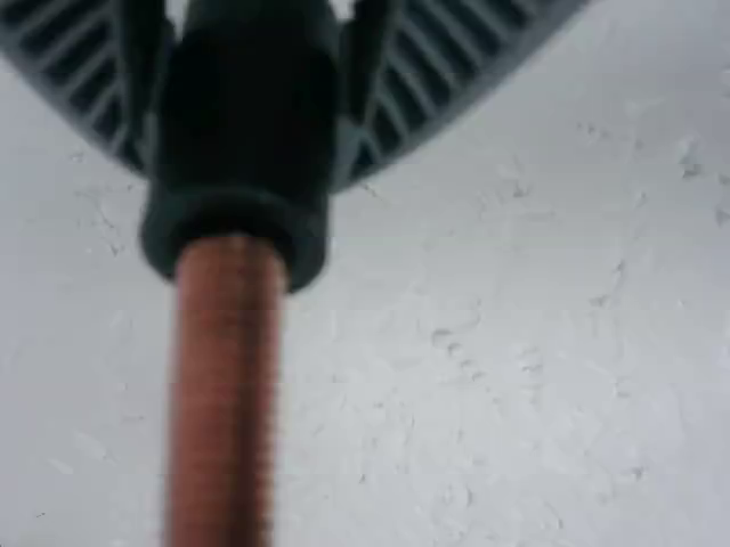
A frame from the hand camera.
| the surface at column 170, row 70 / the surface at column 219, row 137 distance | 1.2 cm |
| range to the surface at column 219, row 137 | 5.7 cm |
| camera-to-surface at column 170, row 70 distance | 6.1 cm |
